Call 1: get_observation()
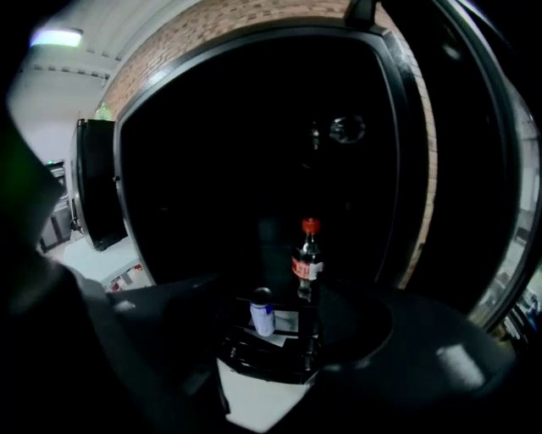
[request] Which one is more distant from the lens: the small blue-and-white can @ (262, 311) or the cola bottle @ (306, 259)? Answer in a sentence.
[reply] The small blue-and-white can is further.
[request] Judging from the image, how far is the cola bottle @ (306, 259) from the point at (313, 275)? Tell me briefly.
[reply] Just about 0.030 m.
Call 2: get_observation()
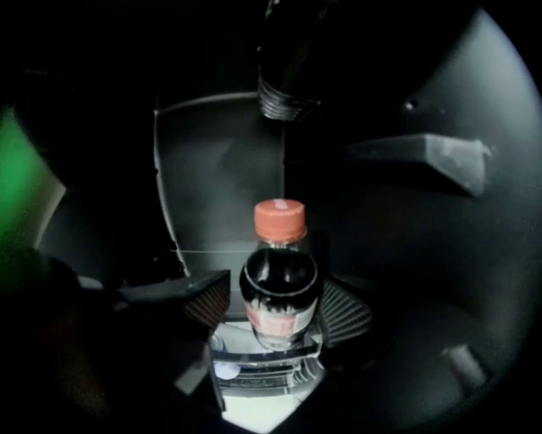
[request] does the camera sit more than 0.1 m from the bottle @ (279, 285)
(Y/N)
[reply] N
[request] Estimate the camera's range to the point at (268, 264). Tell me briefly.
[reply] Close to 0.068 m.
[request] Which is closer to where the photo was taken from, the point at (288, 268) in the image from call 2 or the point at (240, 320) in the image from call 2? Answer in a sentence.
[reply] The closer one is the point at (288, 268) in the image from call 2.
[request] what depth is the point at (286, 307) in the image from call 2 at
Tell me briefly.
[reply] Approximately 0.061 m.
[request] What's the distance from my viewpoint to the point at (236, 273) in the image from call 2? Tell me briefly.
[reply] Around 0.326 m.
